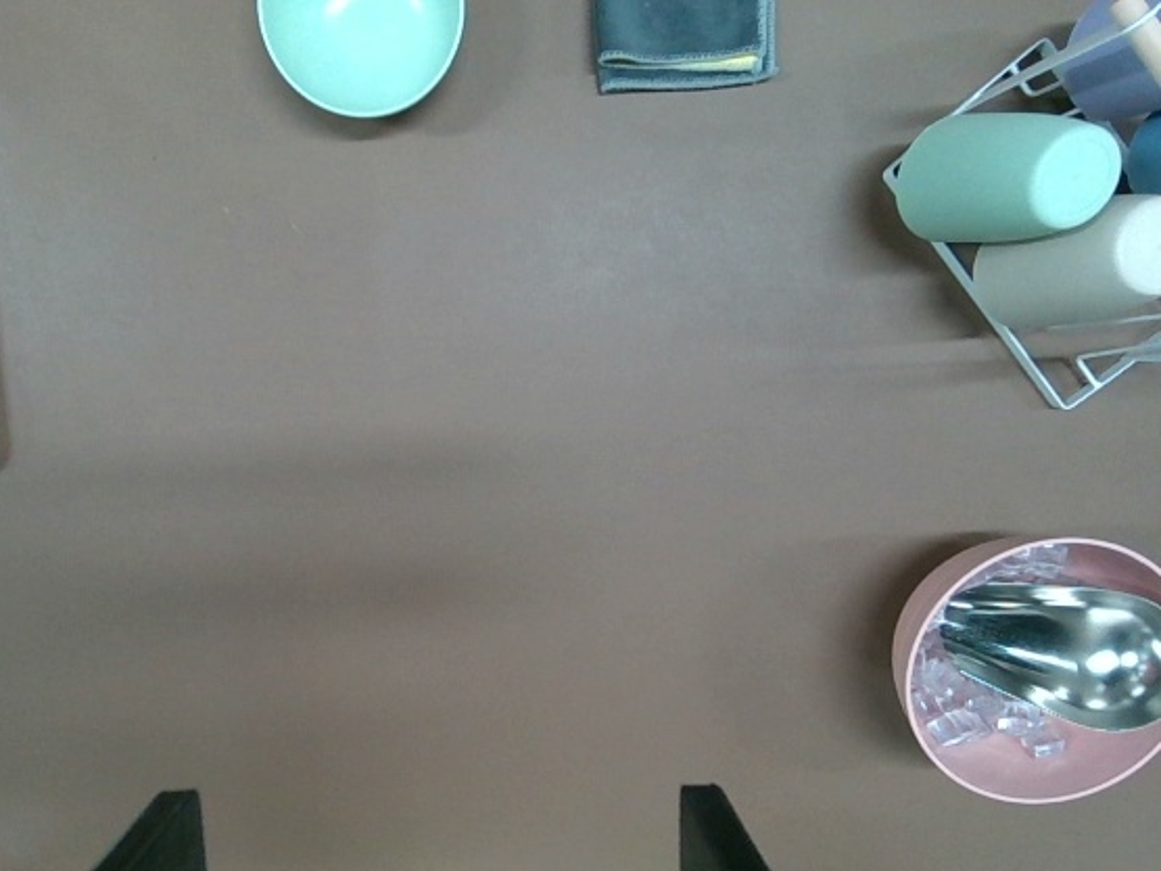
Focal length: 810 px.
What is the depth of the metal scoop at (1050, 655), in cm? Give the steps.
True size ≈ 9.1 cm
Opposite edges: (1047, 711), (1055, 586)
Apparent size = √((1055 - 1047)² + (711 - 586)²) = 125 px
Depth = focal length · true size / apparent size = 810 · 9.1 / 125 = 59.0 cm
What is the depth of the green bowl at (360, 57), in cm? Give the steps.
True size ≈ 12.2 cm
Opposite edges: (272, 59), (452, 59)
Apparent size = 452 - 272 = 180 px
Depth = focal length · true size / apparent size = 810 · 12.2 / 180 = 54.9 cm
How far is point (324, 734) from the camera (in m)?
0.686
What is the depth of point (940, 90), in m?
0.563
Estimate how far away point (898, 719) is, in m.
0.662
